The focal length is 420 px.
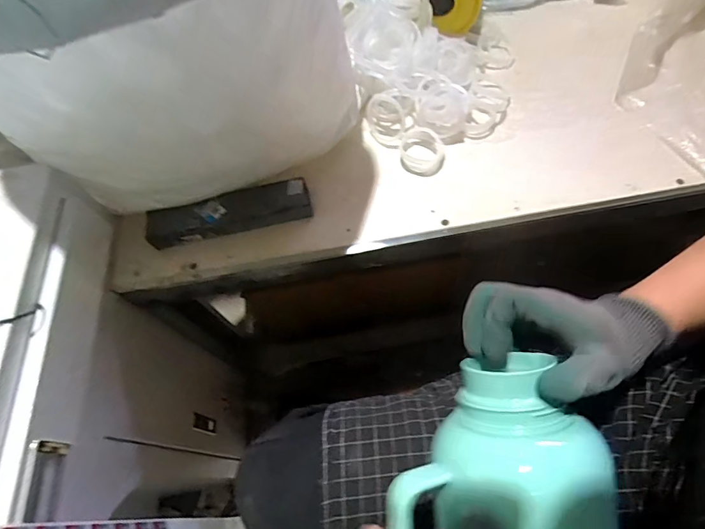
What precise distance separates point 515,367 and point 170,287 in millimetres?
416

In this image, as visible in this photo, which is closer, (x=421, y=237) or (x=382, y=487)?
(x=382, y=487)

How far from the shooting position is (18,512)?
0.359 m

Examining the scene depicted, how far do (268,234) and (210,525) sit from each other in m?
0.379

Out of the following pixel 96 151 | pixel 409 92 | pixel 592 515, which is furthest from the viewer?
pixel 409 92

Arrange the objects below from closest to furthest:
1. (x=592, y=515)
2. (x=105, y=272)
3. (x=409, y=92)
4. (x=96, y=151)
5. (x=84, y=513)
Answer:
(x=592, y=515) → (x=96, y=151) → (x=84, y=513) → (x=105, y=272) → (x=409, y=92)

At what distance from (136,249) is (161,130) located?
21.3cm

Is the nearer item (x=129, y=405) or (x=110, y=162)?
(x=110, y=162)

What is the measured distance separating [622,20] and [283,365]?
0.999 metres

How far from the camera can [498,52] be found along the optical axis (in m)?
0.741

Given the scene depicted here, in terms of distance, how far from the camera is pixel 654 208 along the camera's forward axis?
0.573m

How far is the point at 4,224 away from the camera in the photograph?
45.4cm

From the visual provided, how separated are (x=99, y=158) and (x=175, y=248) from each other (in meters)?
0.155

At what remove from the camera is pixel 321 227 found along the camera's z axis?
556 mm

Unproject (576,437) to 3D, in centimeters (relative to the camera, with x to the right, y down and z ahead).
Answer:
(15.1, 11.7, 27.0)

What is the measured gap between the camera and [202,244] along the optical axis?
55.2cm

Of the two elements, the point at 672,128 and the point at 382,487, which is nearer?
the point at 382,487

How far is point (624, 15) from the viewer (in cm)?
81.3

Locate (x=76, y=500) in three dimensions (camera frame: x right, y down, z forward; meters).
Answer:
(-0.268, 0.231, 0.442)

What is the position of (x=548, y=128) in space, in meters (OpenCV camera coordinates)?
(0.302, -0.209, 0.621)

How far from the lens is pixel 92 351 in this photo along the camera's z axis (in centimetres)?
48.7

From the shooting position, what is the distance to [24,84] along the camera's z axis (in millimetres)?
333

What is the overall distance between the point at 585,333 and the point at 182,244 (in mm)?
466
